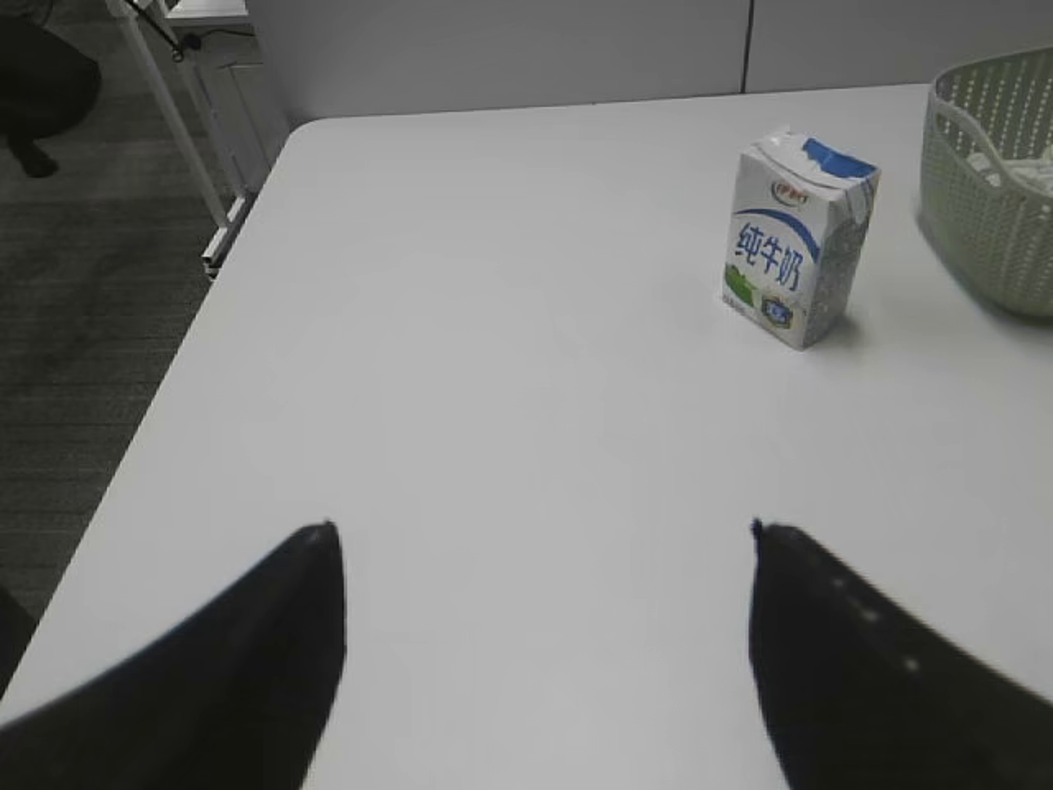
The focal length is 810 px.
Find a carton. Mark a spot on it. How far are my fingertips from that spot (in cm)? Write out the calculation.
Where the fingertips would meet: pixel (541, 581), depth ≈ 12.0 cm
Carton: pixel (802, 206), depth ≈ 40.2 cm
Ahead = object depth - fingertip depth = 40.2 - 12.0 = 28.2 cm
Right of the fingertips ≈ 13.4 cm
Down from the fingertips ≈ -11.1 cm
Total distance = √(ahead² + right² + down²) = √(28.2² + 13.4² + (-11.1)²) = 33.1 cm
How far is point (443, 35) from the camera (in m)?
0.648
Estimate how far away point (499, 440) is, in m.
0.437
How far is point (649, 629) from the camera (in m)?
0.354
